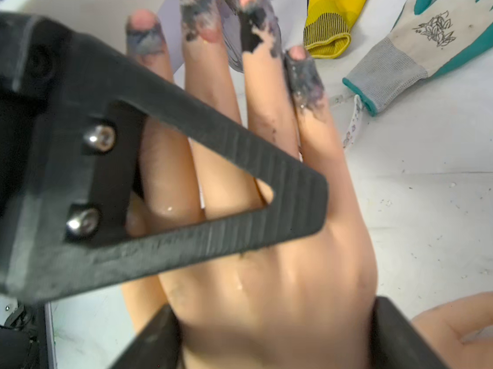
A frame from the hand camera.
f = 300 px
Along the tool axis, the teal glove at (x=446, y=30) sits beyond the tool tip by 28.0 cm.
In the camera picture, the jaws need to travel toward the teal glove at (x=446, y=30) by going up.
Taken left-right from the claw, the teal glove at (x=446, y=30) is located 18.7 cm right.
